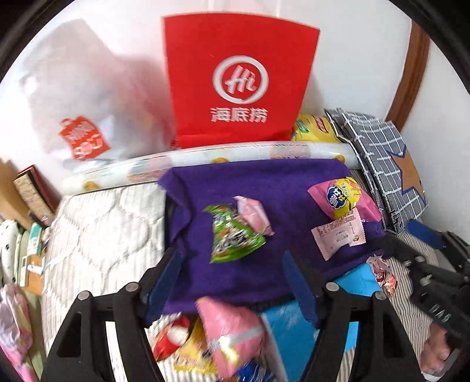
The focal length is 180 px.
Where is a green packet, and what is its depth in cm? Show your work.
Pixel: (235, 240)
Edges: (231, 206), (238, 258)
Span in the image = sqrt((238 - 231)^2 + (258 - 206)^2) = 52 px
Physical span ≈ 6.2 cm
Depth = focal length * physical span / span in the image = 180 * 6.2 / 52 = 21.5 cm
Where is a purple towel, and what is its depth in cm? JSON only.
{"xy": [279, 183], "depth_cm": 30.8}
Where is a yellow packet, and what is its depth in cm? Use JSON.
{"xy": [309, 127], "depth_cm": 35.8}
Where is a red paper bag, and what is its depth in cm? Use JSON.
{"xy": [238, 72], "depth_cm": 21.9}
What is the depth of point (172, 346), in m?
0.132
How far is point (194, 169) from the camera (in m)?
0.279
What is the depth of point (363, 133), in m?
0.339
